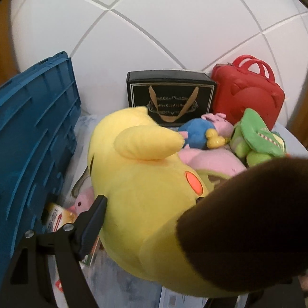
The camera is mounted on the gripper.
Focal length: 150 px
Is the camera closer to the spot at 43,132 than to the yellow plush at pixel 145,189? (Y/N)

N

How far is the spot at 176,97 from where the picture was taken? Reply in plain English.

The depth is 42 centimetres.

I'm trying to figure out if the spot at 69,105 or the spot at 157,285 is closer to the camera. Which? Reply in plain English.

That's the spot at 157,285.

the spot at 70,239 vs the spot at 168,60, which is further away
Reply in plain English.

It's the spot at 168,60.

Give the depth of the spot at 164,63 relative to the camera. Reply in plain English.

47 centimetres.

Between the yellow plush at pixel 145,189 and the spot at 70,239, what's the distance? Reply in plain English.

About 6 centimetres.

Find the distance between the spot at 157,285 and the spot at 69,105. Reply in plain English.

Best guess: 45 centimetres.

